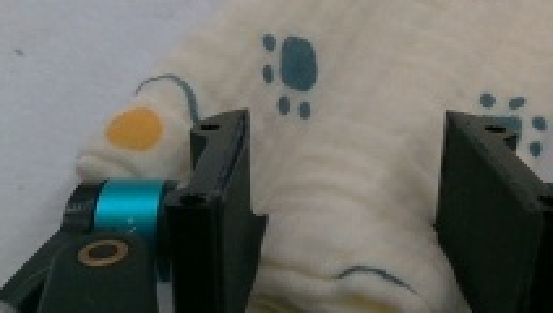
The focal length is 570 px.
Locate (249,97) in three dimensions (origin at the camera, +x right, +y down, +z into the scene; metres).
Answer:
(-0.005, -0.012, 0.111)

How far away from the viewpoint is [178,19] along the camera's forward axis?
140 mm

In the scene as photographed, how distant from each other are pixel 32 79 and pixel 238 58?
50 millimetres

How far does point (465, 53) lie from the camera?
0.425ft

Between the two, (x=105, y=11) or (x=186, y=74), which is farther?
(x=105, y=11)

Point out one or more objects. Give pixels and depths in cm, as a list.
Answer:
- cloth (353, 82): 12.1 cm

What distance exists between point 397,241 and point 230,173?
3.3 cm

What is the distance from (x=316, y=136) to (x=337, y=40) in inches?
1.12

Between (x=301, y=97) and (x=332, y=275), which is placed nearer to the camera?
(x=332, y=275)

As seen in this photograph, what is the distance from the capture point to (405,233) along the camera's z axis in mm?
95

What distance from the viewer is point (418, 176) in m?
0.103

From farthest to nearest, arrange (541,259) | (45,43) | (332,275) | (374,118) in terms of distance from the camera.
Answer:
1. (45,43)
2. (374,118)
3. (332,275)
4. (541,259)

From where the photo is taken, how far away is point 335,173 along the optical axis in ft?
0.335

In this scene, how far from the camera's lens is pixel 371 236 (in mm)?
94

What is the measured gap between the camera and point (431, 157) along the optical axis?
10.7 centimetres

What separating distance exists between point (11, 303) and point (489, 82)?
0.338 ft

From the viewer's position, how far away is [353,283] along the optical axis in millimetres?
89

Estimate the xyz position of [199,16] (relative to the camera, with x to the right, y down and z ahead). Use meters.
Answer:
(-0.019, -0.035, 0.140)
